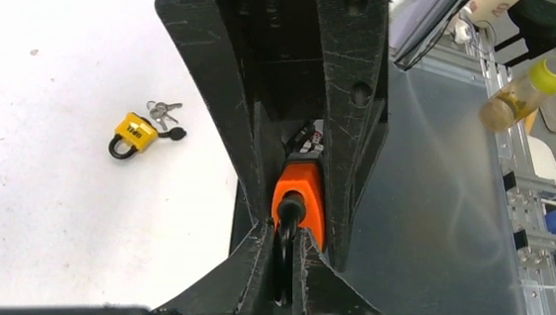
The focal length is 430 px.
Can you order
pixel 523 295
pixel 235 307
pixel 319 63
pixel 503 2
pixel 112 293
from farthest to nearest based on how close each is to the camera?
pixel 503 2 > pixel 523 295 > pixel 112 293 > pixel 319 63 > pixel 235 307

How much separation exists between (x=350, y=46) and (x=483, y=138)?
809 mm

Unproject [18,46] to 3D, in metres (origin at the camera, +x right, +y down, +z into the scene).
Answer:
(-0.372, -0.159, 0.643)

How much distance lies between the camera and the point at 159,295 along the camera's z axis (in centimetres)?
53.5

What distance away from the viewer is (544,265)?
2.400 feet

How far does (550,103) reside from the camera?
2299 mm

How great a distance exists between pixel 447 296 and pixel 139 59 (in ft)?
2.020

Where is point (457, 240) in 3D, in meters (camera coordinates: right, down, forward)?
(0.310, 0.143, 0.716)

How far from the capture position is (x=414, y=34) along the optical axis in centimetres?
80.6

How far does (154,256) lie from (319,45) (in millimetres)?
460

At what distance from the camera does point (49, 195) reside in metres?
0.556

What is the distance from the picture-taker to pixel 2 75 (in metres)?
0.615

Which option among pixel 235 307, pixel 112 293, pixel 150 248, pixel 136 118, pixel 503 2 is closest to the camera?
pixel 235 307

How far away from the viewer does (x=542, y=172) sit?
0.886 meters

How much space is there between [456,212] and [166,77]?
54.3cm

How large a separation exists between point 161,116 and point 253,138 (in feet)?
1.679

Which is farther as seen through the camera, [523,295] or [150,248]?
[523,295]

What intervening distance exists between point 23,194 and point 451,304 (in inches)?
24.91

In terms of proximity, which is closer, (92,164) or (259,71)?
(259,71)

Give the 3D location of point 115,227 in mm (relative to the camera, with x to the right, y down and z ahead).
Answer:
(-209, 91, 560)

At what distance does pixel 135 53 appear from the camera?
27.36 inches

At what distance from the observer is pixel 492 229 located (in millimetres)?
749

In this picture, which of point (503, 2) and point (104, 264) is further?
point (503, 2)
